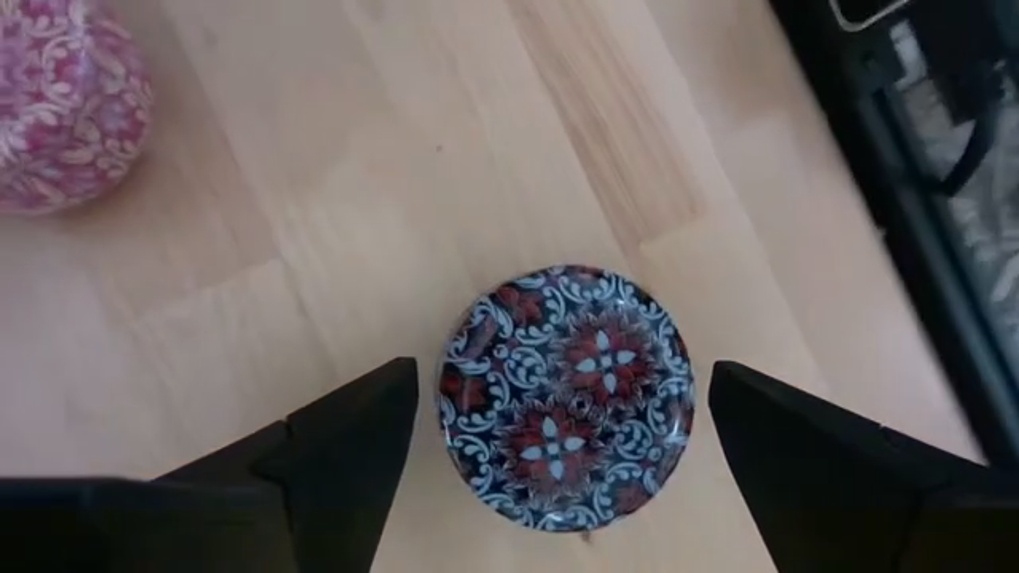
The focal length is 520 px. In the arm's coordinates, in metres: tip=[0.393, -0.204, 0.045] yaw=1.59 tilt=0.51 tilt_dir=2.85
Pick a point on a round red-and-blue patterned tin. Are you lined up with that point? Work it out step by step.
Round red-and-blue patterned tin: at (567, 395)
Where the gripper would land: (555, 380)
Offset right in the picture ≈ 0.003 m
Offset up in the picture ≈ -0.003 m
Picture right, in the arm's axes = (cos(yaw), sin(yaw)) = (cos(1.59), sin(1.59)) = (-0.019, 1.000)
Picture up, in the arm's axes = (-sin(yaw), cos(yaw)) = (-1.000, -0.019)
Move = offset right × picture right + offset up × picture up = 0.003 × (-0.019, 1.000) + (-0.003) × (-1.000, -0.019) = (0.003, 0.003) m
New position = tip + move = (0.393, -0.204) + (0.003, 0.003) = (0.396, -0.201) m
Length of the move = √(0.003² + 0.003²) = 0.004 m
Lined up (within 0.02 m)? 0.004 < 0.02, so yes
